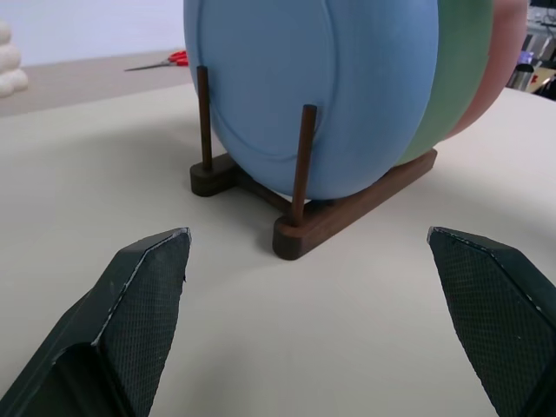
- how far away is the surface at (456, 269) from the surface at (292, 37)
(Unit: cm) No need to be exact. Tell me briefly.
- They're about 14 cm apart.
- Which is closer: the surface at (456, 269), the surface at (299, 191)? Tell me briefly.
- The surface at (456, 269) is the nearer one.
- what's the real distance the surface at (155, 294) to the surface at (381, 136)
(Unit: cm) No need to be exact. Tell me briefly.
- Straight line: 14 cm.
- How far off is the surface at (371, 198) from whoever took this picture in cm? No need to be exact. Tell me briefly.
- About 27 cm from the camera.
- camera to the surface at (381, 136) distance pls
(Unit: cm) No need to be exact. Tell me briefly.
- Estimated at 17 cm.
- how far away is the surface at (155, 294) from the camera in this shot
(Unit: cm) No need to be exact. Tell me briefly.
- Approximately 8 cm.
